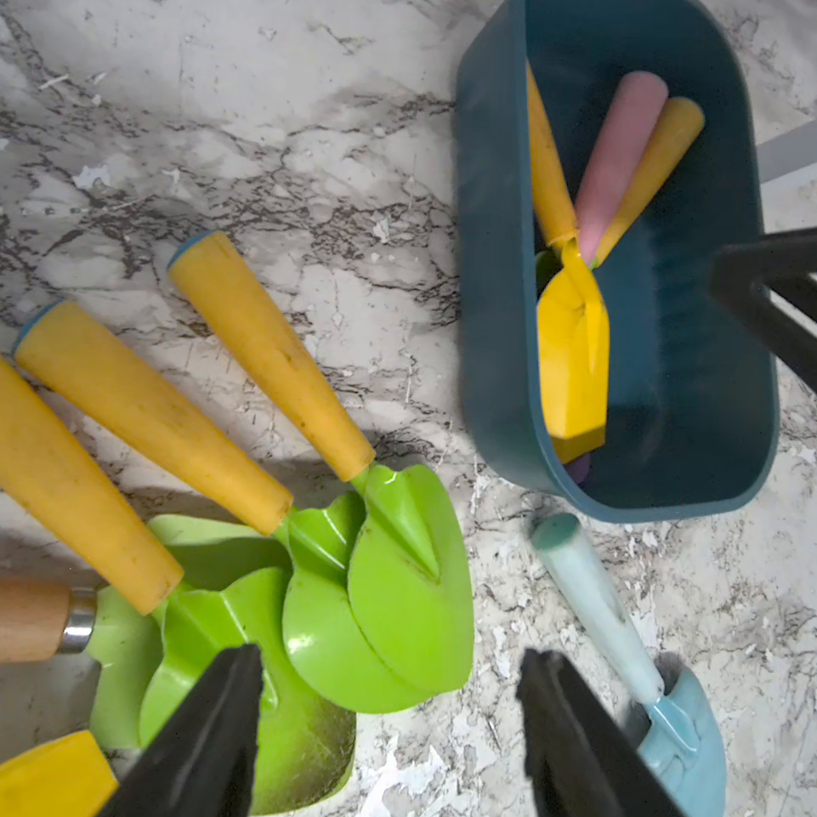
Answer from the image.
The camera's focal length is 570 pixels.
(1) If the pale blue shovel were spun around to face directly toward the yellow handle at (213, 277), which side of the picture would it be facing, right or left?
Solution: Left
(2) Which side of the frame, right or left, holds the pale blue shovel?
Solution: Right
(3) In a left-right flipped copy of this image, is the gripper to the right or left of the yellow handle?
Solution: Left
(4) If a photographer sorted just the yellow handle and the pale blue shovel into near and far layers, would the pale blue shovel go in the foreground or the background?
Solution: The background
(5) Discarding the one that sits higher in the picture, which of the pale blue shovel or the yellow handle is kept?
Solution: The pale blue shovel
